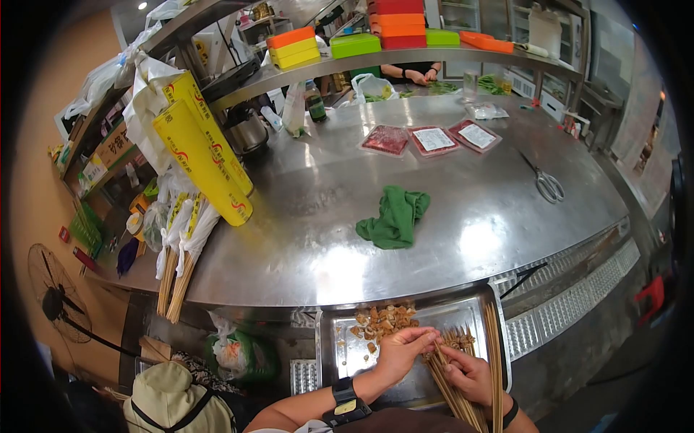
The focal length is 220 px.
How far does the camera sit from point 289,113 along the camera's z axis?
0.81 metres

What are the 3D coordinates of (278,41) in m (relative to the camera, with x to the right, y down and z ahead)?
(-0.181, -0.433, 0.430)

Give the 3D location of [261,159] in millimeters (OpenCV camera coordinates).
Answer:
(-326, -185, 773)

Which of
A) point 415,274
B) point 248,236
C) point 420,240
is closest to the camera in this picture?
point 415,274

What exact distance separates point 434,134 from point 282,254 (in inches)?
22.15

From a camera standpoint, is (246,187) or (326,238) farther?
(246,187)

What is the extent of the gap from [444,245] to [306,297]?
292 mm

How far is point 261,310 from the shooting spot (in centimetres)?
81.6

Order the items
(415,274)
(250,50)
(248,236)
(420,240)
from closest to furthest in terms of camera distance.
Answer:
(415,274), (420,240), (248,236), (250,50)

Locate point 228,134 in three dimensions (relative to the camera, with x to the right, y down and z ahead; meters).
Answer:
(-0.435, -0.270, 0.687)

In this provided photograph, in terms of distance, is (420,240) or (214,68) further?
(214,68)

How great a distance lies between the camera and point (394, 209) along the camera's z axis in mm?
423

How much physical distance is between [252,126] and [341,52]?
42.6 centimetres

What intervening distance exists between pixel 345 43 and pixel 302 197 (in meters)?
0.41

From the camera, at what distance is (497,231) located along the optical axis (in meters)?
0.40

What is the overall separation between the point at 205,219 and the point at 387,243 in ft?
1.61

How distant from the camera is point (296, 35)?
42.8cm

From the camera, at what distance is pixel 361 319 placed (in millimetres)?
436

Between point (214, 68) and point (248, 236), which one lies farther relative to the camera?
point (214, 68)

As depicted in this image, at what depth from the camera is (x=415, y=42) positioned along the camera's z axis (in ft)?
1.44

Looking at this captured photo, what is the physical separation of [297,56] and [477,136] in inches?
23.23

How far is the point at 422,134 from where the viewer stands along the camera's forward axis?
0.64 m

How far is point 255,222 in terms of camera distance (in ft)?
1.86
